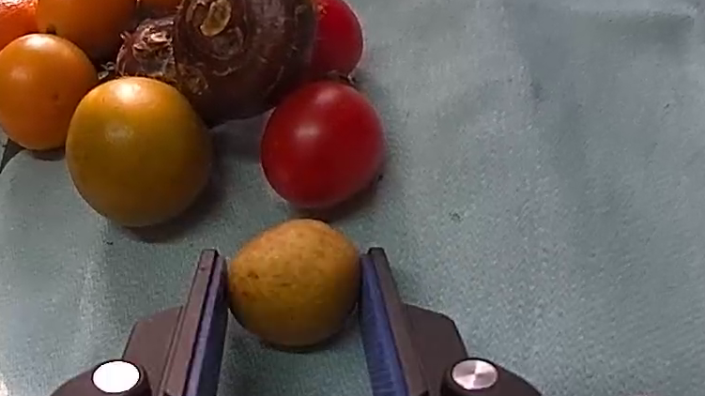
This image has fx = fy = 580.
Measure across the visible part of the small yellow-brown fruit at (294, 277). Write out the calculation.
Real size ≈ 2.8 cm
Edge pixels: (294, 219), (294, 351)
Size in the image = 351 - 219 = 132 px
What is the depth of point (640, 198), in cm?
12.0
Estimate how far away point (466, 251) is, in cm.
12.5
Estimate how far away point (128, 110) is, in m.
0.14
